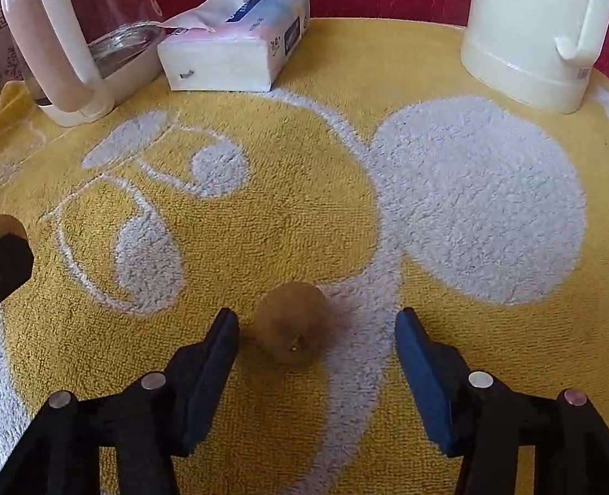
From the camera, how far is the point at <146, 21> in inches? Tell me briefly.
It's about 9.1 inches away.
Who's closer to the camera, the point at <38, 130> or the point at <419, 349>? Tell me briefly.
The point at <419, 349> sits closer.
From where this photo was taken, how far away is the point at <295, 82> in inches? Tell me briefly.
Close to 9.0 inches.
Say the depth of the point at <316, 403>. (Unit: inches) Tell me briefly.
The camera is 4.3 inches from the point at <316, 403>.
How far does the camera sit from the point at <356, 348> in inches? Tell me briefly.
Looks like 4.7 inches.
